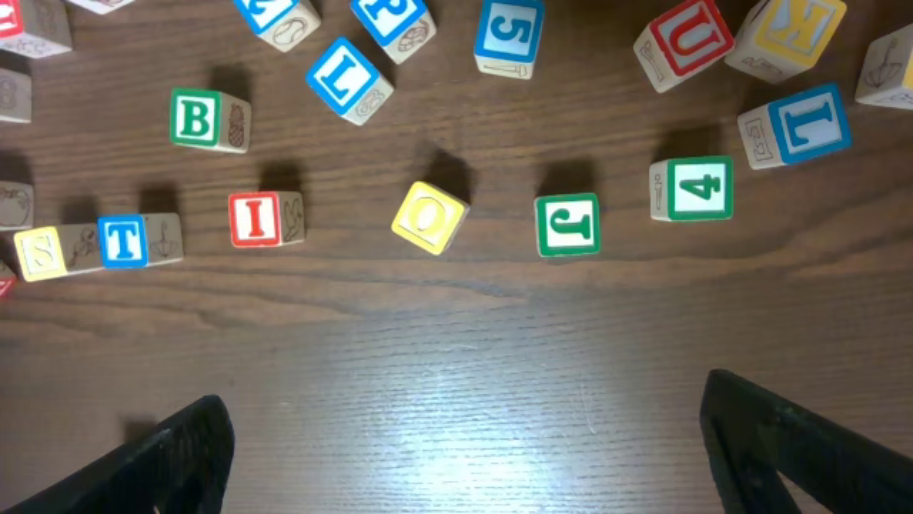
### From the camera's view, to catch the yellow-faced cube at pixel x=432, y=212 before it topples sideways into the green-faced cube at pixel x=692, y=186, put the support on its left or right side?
right

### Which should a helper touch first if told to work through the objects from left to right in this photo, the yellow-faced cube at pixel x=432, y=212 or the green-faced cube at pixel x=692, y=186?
the yellow-faced cube

